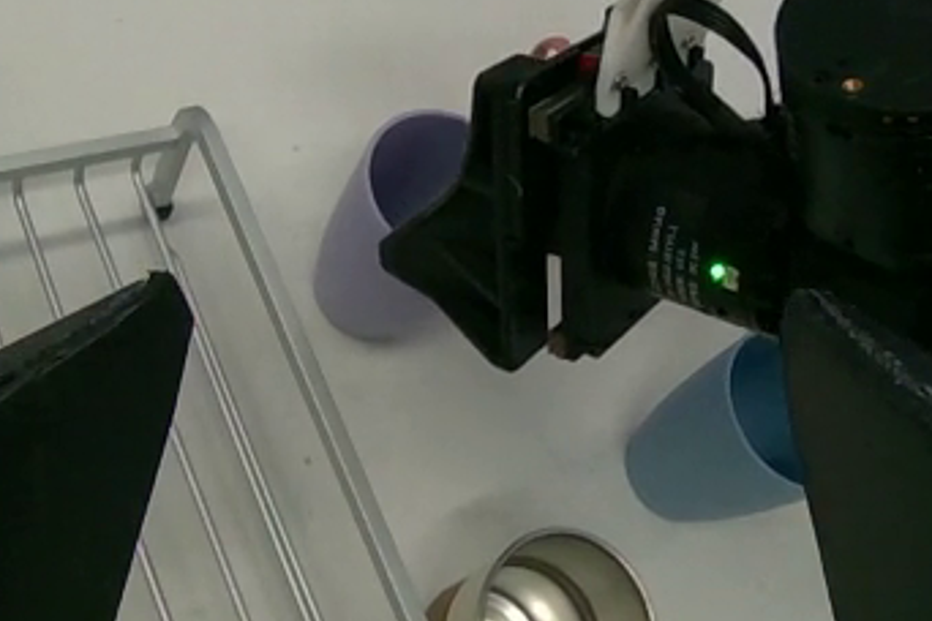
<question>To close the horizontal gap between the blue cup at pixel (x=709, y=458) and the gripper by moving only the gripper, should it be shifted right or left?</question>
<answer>right</answer>
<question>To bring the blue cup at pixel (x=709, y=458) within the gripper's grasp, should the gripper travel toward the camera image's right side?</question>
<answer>yes</answer>
